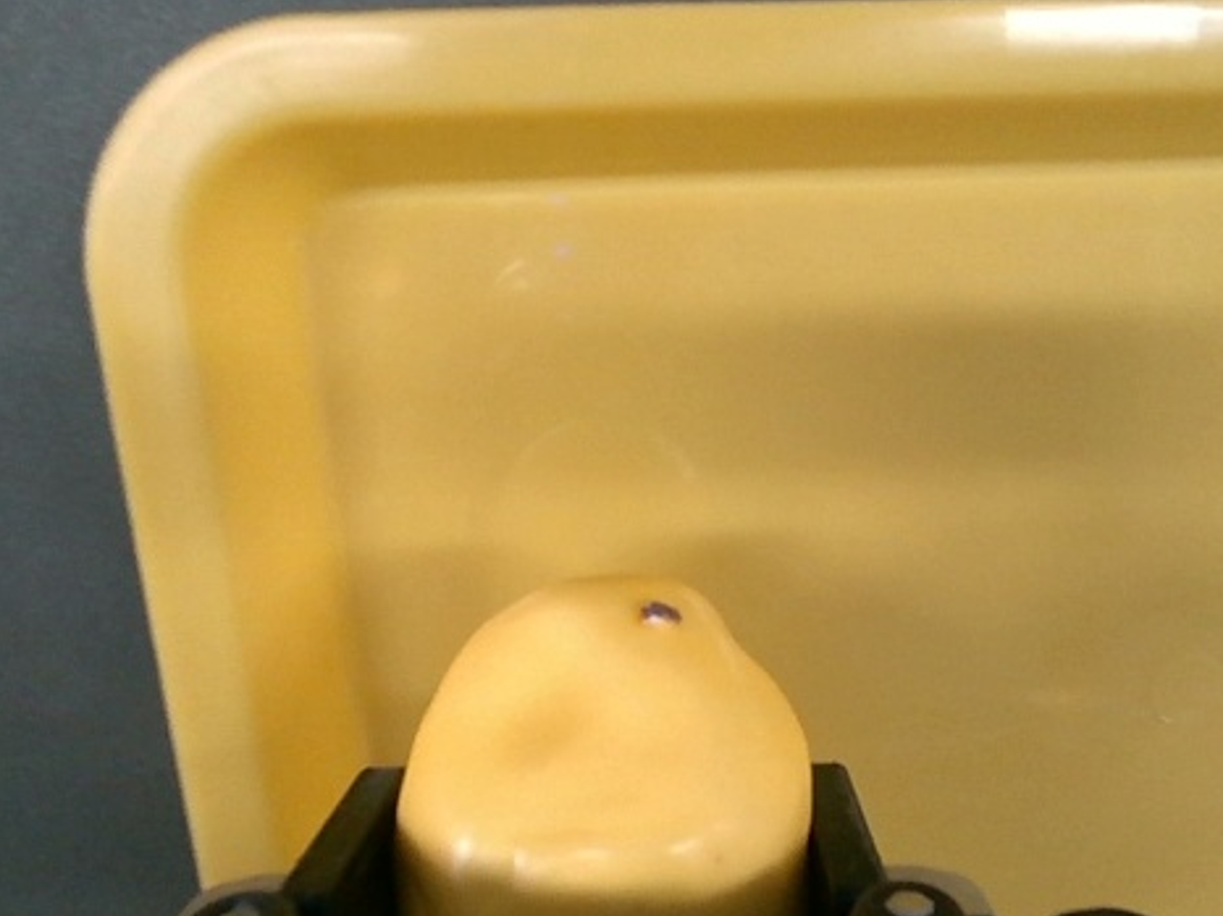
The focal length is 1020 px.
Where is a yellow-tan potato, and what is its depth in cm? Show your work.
Position in the image: (604, 791)
Opposite edges: (397, 834), (809, 834)
Size in the image = 809 − 397 = 412 px
Real size ≈ 5.3 cm
Depth = focal length × real size / size in the image = 1020 × 5.3 / 412 = 13.1 cm
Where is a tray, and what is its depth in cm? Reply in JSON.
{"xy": [1056, 413], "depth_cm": 19.3}
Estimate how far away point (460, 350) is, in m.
0.181
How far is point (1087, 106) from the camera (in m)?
0.166
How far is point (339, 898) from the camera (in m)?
0.124
